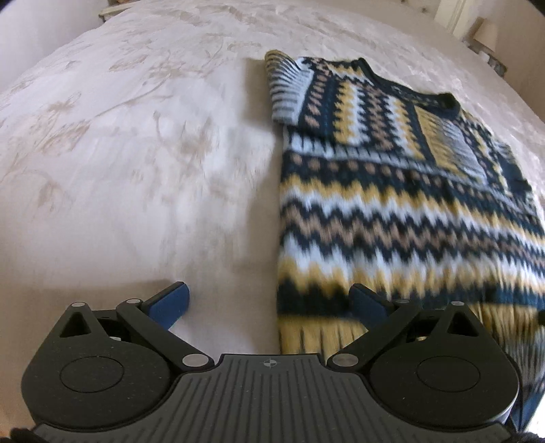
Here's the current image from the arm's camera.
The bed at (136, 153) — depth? In this image, the depth of the bed at (136, 153) is roughly 184 millimeters.
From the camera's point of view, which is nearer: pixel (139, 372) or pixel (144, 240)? Between pixel (144, 240) and pixel (139, 372), the nearer to the camera turns out to be pixel (139, 372).
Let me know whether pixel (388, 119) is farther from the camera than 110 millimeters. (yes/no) Yes
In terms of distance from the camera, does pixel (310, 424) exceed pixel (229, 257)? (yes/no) No
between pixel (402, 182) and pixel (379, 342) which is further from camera Looking at pixel (402, 182) and pixel (379, 342), the one further back is pixel (402, 182).
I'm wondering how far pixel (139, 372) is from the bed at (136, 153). The distance separating the bed at (136, 153) and pixel (139, 372) is roughly 185 millimeters.
